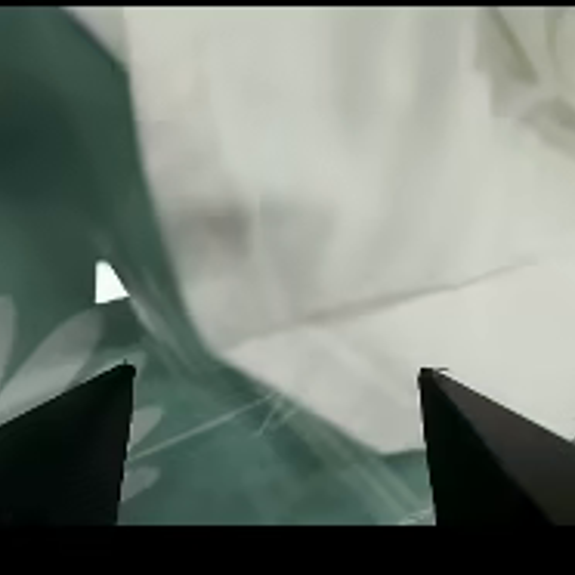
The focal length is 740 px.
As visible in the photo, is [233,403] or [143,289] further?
[233,403]

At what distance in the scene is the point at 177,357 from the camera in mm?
184

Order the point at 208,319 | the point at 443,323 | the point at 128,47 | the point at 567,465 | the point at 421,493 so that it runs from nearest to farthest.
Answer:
the point at 567,465
the point at 128,47
the point at 208,319
the point at 443,323
the point at 421,493

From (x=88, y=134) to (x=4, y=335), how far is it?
4.5 cm

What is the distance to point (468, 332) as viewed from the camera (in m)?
0.265

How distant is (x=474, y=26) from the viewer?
189mm

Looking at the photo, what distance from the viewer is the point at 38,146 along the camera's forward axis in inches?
5.31

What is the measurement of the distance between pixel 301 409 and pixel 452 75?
0.106 metres

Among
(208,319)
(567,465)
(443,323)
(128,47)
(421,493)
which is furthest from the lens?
(421,493)

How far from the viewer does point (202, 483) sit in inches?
8.50

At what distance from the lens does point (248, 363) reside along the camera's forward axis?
0.660ft

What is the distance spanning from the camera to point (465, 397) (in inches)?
4.03

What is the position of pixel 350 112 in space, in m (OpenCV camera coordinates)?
(0.015, -0.042, 0.178)

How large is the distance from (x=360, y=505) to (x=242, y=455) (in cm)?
8.2

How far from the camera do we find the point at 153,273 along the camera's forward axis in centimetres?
16.6

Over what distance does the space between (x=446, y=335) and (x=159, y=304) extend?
121mm

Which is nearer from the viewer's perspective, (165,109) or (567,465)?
(567,465)

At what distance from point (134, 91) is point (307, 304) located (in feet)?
0.272

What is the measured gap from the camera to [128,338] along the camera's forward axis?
171 millimetres

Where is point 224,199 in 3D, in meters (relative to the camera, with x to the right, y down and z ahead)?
(-0.014, -0.020, 0.167)

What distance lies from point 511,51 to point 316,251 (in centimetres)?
7.8

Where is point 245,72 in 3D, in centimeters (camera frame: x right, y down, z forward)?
(-0.9, -4.5, 15.4)

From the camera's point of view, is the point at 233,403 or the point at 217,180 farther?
the point at 233,403
